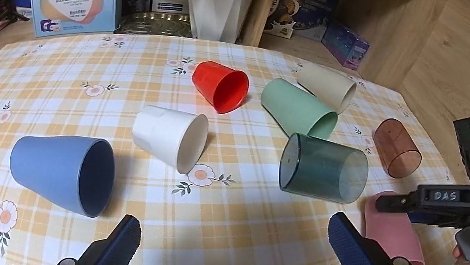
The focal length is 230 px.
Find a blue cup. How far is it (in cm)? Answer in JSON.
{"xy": [71, 170], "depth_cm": 14.3}
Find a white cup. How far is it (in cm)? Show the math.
Pixel: (174, 136)
Edges: (164, 162), (173, 109)
Apparent size = √((173 − 164)² + (162 − 109)²) = 54 px
Actual size ≈ 5.2 cm
Distance = focal length × actual size ÷ apparent size = 230 × 5.2 ÷ 54 = 22.1 cm
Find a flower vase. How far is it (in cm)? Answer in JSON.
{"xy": [218, 5], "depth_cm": 43.3}
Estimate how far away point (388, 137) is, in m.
0.34
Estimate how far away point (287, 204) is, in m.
0.25
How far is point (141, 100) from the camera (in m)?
0.31
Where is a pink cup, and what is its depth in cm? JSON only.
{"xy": [391, 230], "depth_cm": 19.6}
